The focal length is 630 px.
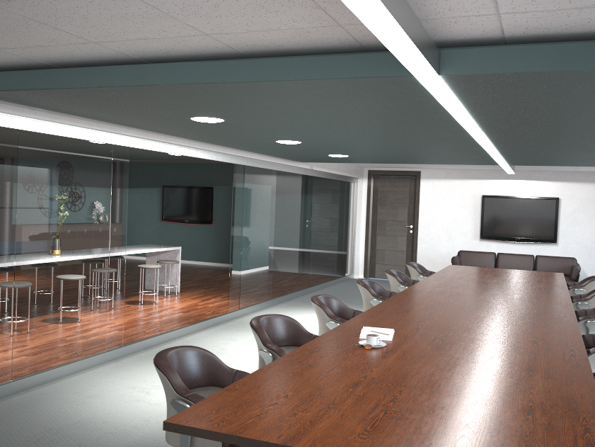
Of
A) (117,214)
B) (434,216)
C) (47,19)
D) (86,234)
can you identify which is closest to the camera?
(47,19)

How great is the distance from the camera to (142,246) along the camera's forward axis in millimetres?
9277

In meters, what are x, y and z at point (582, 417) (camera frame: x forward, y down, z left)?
(2.28, 0.70, -1.03)

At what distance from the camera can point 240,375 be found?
2907 millimetres

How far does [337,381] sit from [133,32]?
1807 mm

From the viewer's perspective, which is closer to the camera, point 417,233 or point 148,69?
point 148,69

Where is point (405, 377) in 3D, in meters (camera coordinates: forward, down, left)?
(2.72, 0.66, -0.47)

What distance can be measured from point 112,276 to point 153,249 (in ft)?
11.6

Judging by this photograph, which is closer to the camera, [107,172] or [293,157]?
[107,172]

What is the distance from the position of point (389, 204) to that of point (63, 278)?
8.27 meters

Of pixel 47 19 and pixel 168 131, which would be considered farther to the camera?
pixel 168 131

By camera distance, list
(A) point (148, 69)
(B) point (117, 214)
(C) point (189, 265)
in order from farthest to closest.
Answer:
(C) point (189, 265), (B) point (117, 214), (A) point (148, 69)

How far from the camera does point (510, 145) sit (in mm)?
5643

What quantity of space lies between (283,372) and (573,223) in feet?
31.8

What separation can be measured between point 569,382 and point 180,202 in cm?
1180

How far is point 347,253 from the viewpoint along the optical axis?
12.0 m

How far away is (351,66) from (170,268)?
6.93m

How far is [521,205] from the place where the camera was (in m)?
11.2

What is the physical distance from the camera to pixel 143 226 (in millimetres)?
14345

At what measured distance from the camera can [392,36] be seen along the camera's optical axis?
6.98 feet

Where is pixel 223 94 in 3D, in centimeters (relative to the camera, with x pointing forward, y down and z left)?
(352, -72, 41)

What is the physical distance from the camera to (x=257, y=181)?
8.10 meters

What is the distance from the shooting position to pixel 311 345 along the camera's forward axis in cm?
326
